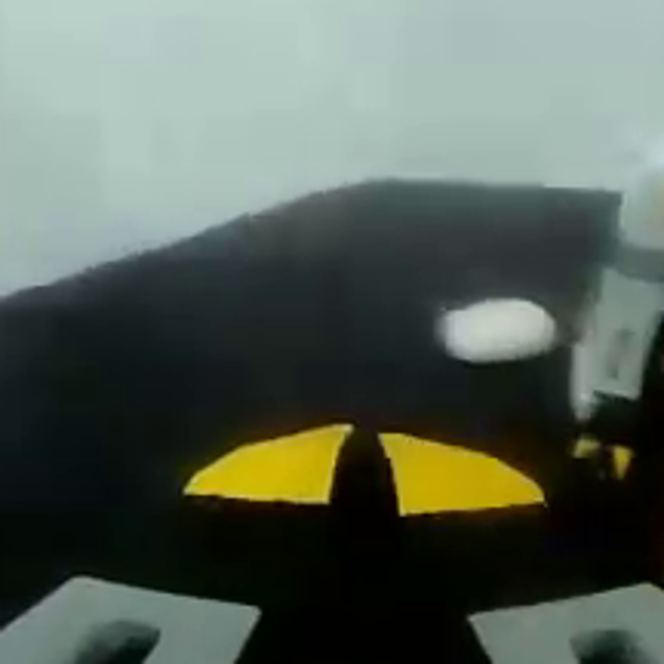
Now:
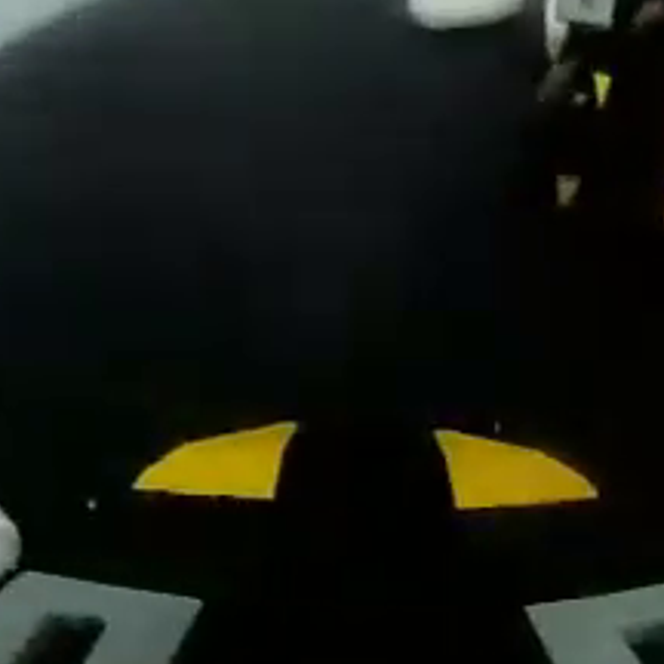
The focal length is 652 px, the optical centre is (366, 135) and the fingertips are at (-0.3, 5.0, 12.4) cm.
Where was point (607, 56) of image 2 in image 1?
[628, 430]
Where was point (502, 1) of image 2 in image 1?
[532, 337]
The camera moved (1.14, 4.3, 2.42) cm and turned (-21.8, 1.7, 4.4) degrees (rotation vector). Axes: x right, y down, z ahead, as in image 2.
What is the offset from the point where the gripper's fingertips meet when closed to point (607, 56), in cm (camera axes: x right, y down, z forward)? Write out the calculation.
Match in image 1: (628, 430)
Lens distortion: too large to triangulate
Estimated depth ≈ 21.7 cm
Right of the camera ≈ 8.5 cm
Down from the camera ≈ -2.8 cm
Offset = (right, down, depth) - fingertips = (8.5, -2.8, 21.7) - (-0.3, 5.0, 12.4) = (8.8, -7.8, 9.3) cm
Between the fingers? no
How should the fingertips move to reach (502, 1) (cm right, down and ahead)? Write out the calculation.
Match in image 1: (532, 337)
Lens distortion: too large to triangulate
Estimated depth ≈ 34.2 cm
Right of the camera ≈ 7.4 cm
Down from the camera ≈ -7.3 cm
Offset = (right, down, depth) - fingertips = (7.4, -7.3, 34.2) - (-0.3, 5.0, 12.4) = (7.7, -12.3, 21.8) cm
Between the fingers? no
